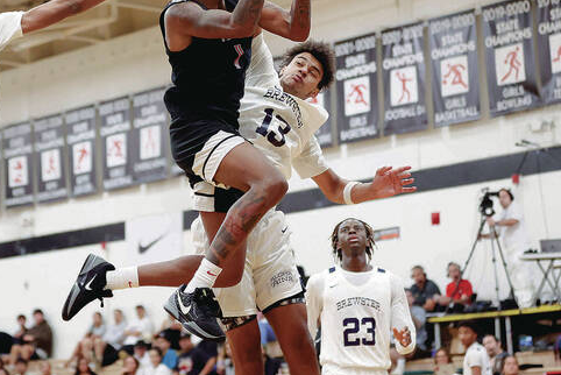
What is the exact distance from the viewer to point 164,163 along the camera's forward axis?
23.8 m

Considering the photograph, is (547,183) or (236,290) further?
(547,183)

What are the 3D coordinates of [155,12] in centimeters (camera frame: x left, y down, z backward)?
(269, -376, -2495)

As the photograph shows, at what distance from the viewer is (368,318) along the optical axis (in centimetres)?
913

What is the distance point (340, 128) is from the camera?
68.6 ft

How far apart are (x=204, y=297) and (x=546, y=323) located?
12.0m

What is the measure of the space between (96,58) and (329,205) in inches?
296

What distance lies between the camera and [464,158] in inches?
761

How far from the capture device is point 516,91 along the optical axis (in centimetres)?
1864

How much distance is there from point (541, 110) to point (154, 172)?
8.71 m

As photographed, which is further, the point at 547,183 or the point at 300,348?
the point at 547,183

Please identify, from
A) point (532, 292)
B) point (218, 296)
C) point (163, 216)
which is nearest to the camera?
point (218, 296)

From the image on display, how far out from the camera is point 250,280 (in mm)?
6331

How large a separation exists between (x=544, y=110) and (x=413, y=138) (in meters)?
2.43

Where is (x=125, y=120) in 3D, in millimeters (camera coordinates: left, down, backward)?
(3286, -1414, -24611)

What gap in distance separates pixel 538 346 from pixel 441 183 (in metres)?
3.81

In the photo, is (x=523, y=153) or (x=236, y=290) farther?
(x=523, y=153)

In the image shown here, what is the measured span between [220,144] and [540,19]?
13628mm

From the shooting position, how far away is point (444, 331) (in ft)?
57.5

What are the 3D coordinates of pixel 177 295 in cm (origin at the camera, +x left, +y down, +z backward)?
(50, 53, -573)

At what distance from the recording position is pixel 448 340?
17.5 m

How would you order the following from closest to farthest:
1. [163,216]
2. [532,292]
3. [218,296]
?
[218,296] → [532,292] → [163,216]

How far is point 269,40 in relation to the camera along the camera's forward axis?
71.3ft
